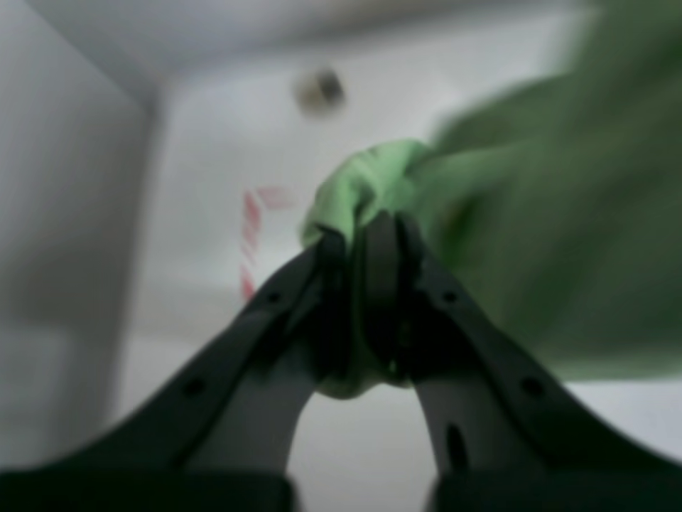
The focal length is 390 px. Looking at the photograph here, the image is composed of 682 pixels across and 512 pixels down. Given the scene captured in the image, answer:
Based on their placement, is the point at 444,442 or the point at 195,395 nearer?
the point at 195,395

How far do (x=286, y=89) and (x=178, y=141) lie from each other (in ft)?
0.56

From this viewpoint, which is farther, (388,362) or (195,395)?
(388,362)

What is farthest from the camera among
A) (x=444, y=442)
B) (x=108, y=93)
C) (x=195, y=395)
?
(x=108, y=93)

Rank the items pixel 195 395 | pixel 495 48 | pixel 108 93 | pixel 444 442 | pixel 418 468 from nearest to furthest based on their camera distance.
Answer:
1. pixel 195 395
2. pixel 444 442
3. pixel 418 468
4. pixel 495 48
5. pixel 108 93

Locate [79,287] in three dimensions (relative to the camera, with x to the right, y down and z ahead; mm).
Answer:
(-365, 44, 564)

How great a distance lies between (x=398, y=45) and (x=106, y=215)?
0.50 metres

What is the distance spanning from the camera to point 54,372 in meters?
0.52

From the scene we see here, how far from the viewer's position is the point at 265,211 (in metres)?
0.48

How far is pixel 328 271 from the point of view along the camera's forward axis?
0.10 metres

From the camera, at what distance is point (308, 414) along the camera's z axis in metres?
0.38

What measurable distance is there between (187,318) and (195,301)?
2.1cm

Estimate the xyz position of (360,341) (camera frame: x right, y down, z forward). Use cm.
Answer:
(0.5, 2.2, 9.8)

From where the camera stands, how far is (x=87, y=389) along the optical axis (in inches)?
21.63

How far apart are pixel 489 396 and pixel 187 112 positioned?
24.50 inches

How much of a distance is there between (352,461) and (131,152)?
0.60 meters

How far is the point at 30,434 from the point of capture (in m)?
0.48

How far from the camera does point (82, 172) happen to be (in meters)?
0.59

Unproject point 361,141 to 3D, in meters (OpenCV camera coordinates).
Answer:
(0.025, -0.138, 0.468)

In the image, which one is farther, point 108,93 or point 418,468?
point 108,93

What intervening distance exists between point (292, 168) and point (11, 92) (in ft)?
1.23

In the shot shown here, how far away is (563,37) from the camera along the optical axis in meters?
0.43

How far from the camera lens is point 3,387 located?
0.47 meters
